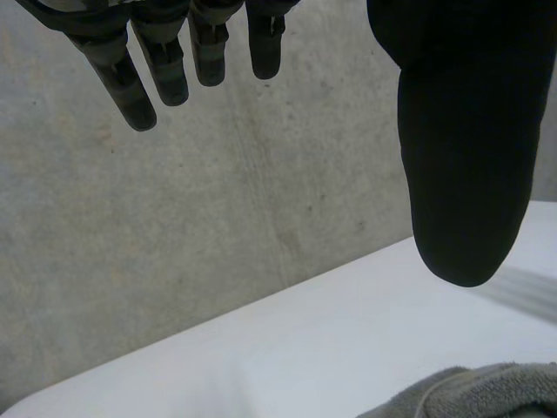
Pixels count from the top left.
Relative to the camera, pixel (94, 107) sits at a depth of 61 centimetres.
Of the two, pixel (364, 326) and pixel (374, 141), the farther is pixel (374, 141).
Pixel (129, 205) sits 64 centimetres from the camera.
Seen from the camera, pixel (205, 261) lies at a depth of 70 centimetres.
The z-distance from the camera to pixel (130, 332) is 66 centimetres.
